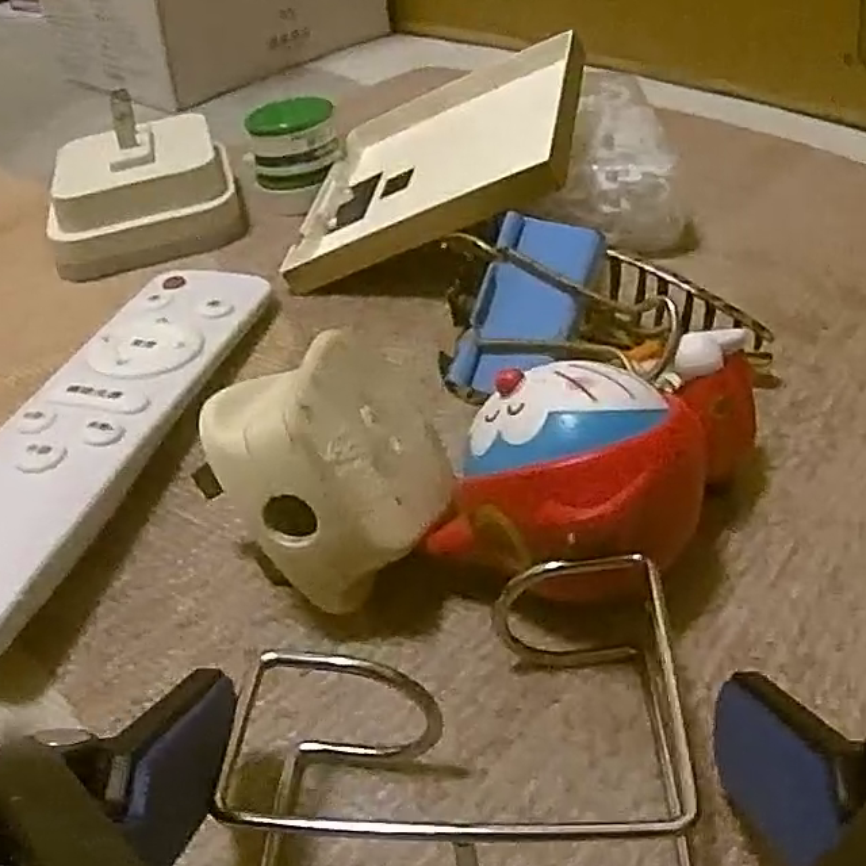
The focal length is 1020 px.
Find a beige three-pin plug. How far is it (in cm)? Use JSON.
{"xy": [330, 459], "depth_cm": 17.5}
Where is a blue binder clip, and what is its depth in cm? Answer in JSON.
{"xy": [527, 297], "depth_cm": 21.5}
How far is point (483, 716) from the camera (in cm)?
17.4
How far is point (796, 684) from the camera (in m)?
0.17
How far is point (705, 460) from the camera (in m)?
0.19
